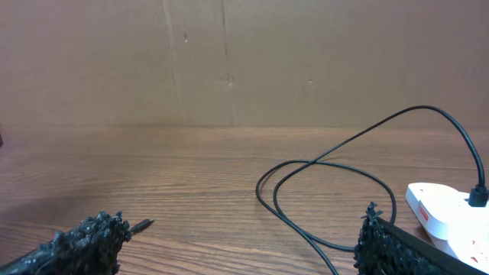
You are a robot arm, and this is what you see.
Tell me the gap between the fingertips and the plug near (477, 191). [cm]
29.3
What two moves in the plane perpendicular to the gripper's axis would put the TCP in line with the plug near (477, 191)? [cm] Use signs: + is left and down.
[-24.3, 8.6]
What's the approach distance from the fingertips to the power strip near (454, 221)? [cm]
12.5
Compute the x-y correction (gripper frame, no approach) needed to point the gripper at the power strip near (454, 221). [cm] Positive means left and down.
[-21.9, 11.5]
